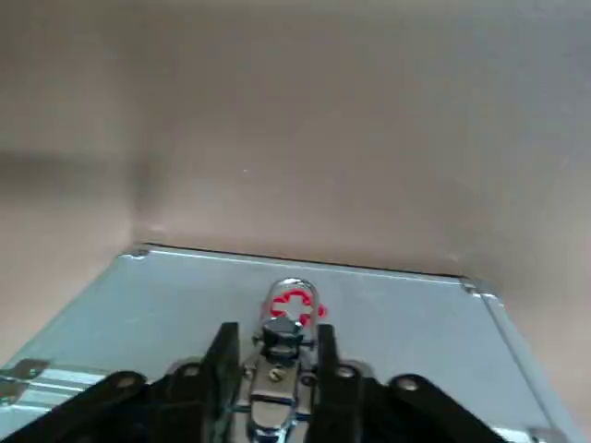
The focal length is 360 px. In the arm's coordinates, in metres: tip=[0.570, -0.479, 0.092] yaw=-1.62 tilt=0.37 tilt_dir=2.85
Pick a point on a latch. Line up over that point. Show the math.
Latch: at (277, 355)
Going straight down, the gripper lands at: (278, 342)
Error right in the image ≈ 0.002 m
Error up in the image ≈ 0.002 m
Image right, in the arm's axes = (cos(yaw), sin(yaw)) = (cos(-1.62), sin(-1.62)) = (-0.049, -0.999)
Image up, in the arm's axes = (-sin(yaw), cos(yaw)) = (0.999, -0.049)
Move = error right × image right + error up × image up = 0.002 × (-0.049, -0.999) + 0.002 × (0.999, -0.049) = (0.002, -0.002) m
New position = tip + move = (0.570, -0.479) + (0.002, -0.002) = (0.572, -0.481) m
Distance to move = √(0.002² + (-0.002)²) = 0.003 m
Lined up already (within 0.02 m)? 0.003 < 0.02, so yes
